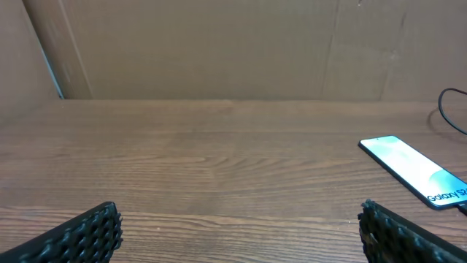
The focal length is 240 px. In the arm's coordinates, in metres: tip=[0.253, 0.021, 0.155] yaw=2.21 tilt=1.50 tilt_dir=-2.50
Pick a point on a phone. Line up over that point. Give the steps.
Phone: at (440, 189)
Spot straight below the gripper: below the picture
Gap right in the picture: about 0.277 m
Gap up in the picture: about 0.173 m
Picture right, in the arm's axes = (cos(yaw), sin(yaw)) = (cos(2.21), sin(2.21)) = (-0.597, 0.803)
Picture up, in the arm's axes = (-sin(yaw), cos(yaw)) = (-0.803, -0.597)
Move = gap right * picture right + gap up * picture up = 0.277 * (-0.597, 0.803) + 0.173 * (-0.803, -0.597) = (-0.304, 0.119) m
Goal = tip + move = (0.253, 0.021) + (-0.304, 0.119) = (-0.051, 0.140) m
Length of the move = sqrt((-0.304)^2 + 0.119^2) = 0.326 m
Lined up before moving (within 0.02 m)? 0.326 >= 0.02, so no
